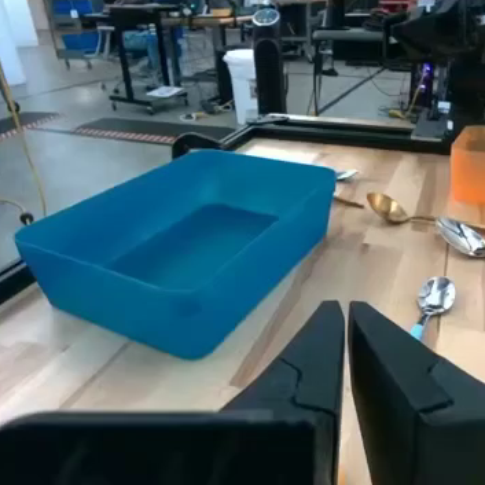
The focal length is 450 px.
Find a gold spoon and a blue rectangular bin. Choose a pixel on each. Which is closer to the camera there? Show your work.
Gold spoon: pixel (388, 209), depth ≈ 51.1 cm
Blue rectangular bin: pixel (161, 257), depth ≈ 45.0 cm
Comparison: 45.0 < 51.1
Closer to the camera: blue rectangular bin
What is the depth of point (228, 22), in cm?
440.4
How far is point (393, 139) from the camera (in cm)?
73.6
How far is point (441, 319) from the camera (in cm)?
36.1
